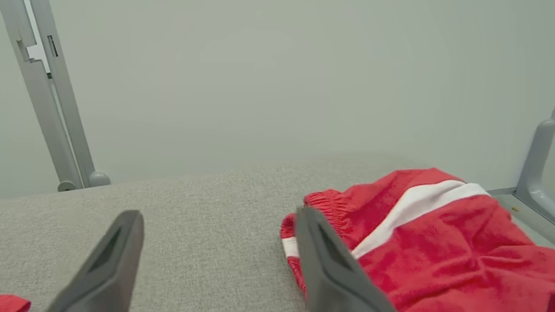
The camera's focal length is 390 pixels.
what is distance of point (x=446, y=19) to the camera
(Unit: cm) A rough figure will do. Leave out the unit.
76
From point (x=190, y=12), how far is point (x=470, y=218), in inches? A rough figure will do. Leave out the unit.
21
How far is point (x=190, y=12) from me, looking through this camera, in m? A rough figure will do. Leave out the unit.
0.65
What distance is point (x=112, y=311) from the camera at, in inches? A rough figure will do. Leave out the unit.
3
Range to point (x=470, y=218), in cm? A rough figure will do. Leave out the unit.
28
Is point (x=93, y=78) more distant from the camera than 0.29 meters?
Yes
